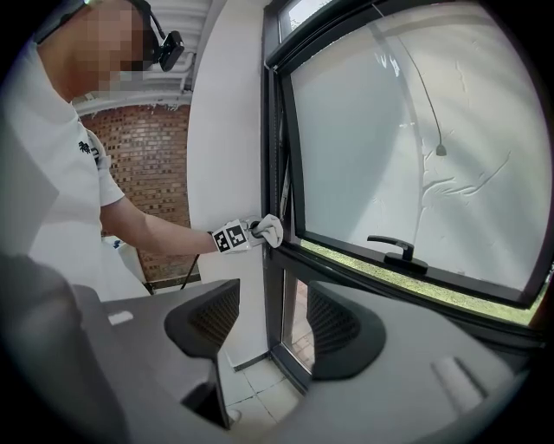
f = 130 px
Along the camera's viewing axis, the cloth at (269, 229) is 40.0 cm out.
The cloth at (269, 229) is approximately 8.7 cm in width.
